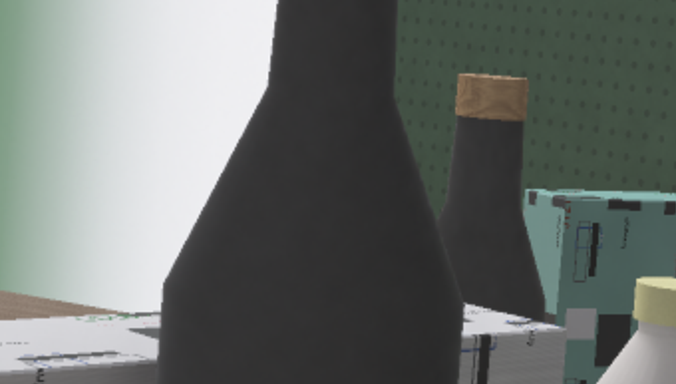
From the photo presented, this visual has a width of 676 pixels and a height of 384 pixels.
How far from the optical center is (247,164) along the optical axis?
1.618 feet

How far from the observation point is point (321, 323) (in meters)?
0.47

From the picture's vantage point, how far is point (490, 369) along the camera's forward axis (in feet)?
2.00

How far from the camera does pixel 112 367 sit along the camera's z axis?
1.712 feet

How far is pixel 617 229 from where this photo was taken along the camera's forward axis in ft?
3.03

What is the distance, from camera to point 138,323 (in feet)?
1.91

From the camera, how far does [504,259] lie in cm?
82.9

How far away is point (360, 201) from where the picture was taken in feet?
1.59
